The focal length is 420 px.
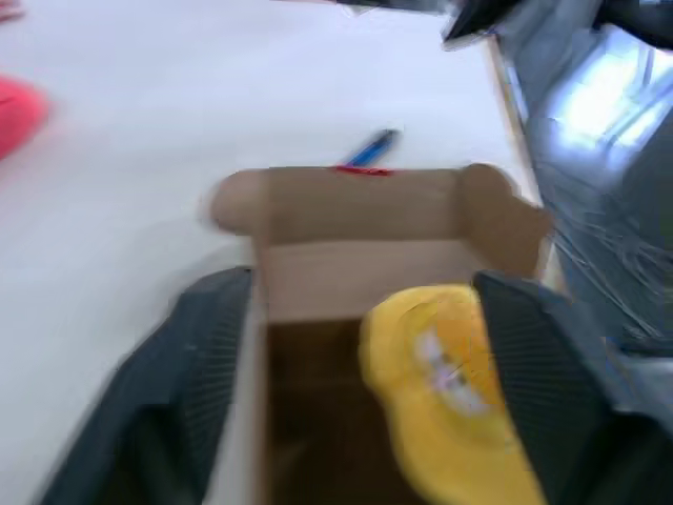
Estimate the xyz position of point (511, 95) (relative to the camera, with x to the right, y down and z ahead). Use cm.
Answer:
(18.6, -16.9, 43.6)

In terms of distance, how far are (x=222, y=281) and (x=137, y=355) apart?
0.025 metres

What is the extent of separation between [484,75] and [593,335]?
464mm

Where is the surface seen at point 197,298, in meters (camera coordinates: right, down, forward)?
(-0.026, 0.008, 0.077)

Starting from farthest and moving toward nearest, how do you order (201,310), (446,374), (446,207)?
(446,207) → (446,374) → (201,310)

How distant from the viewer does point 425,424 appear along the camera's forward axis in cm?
15.2

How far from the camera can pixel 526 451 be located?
0.078 metres

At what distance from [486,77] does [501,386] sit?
1.470 ft

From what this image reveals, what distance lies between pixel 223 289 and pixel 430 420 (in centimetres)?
10.6

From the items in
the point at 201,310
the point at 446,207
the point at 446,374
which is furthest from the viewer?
the point at 446,207

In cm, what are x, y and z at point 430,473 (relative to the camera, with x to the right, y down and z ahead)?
(3.3, 7.7, 14.4)

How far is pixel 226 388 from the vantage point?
0.077m

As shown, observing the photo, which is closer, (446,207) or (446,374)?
(446,374)

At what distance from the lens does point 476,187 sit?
0.971 feet

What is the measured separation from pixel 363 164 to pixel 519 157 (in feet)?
0.466

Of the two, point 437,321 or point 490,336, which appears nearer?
point 490,336

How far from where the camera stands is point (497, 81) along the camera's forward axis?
0.453 m

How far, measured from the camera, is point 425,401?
155 mm

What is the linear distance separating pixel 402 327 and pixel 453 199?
16.0 cm

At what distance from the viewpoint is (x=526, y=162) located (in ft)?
1.167

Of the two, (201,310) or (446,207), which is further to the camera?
(446,207)

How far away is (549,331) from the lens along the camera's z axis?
69 mm

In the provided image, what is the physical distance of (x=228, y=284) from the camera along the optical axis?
8.5 centimetres
